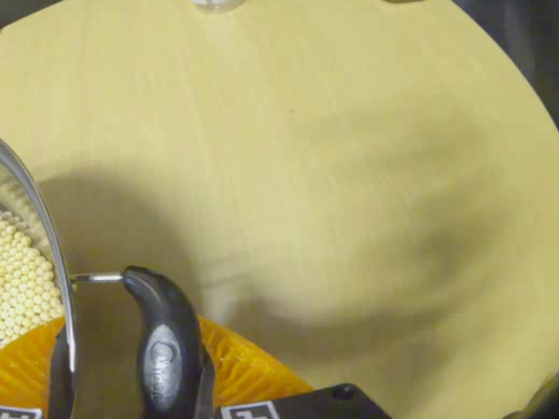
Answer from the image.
Pixel (46, 376) and pixel (198, 256): which is further from the camera? Answer in a sentence.
Answer: In this photo, of pixel (46, 376) and pixel (198, 256), the more distant one is pixel (198, 256).
What depth would a depth sensor at the camera report for pixel (371, 217)? Tell me briefly.
Answer: Pixel (371, 217) lies at roughly 24.1 cm from the camera.
Estimate how far from the lens pixel (166, 380) is. Tell me briefly.
Answer: The camera depth at pixel (166, 380) is 9.7 cm.
